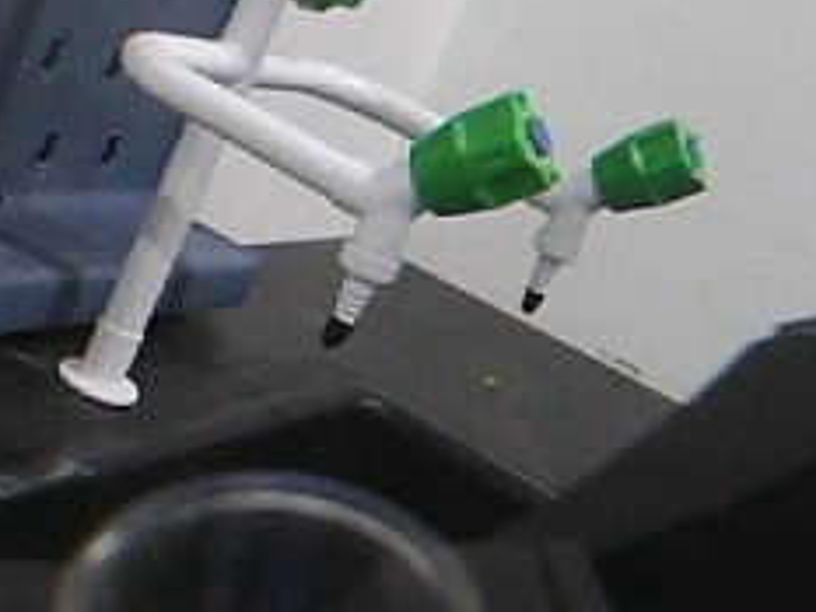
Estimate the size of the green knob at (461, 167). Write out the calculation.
Physical size ≈ 5.6 cm
Edges: (414, 186), (548, 133)
Apparent size = √((548 - 414)² + (186 - 133)²) = 144 px
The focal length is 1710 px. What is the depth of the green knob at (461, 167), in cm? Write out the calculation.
Distance from the camera = focal length · physical size / apparent size = 1710 · 5.6 / 144 = 66.5 cm
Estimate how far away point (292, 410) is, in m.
0.992
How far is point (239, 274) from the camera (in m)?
1.071
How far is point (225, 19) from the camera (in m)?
1.092
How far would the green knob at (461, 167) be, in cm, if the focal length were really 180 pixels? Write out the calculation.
Distance from the camera = focal length · physical size / apparent size = 180 · 5.6 / 144 = 7.0 cm
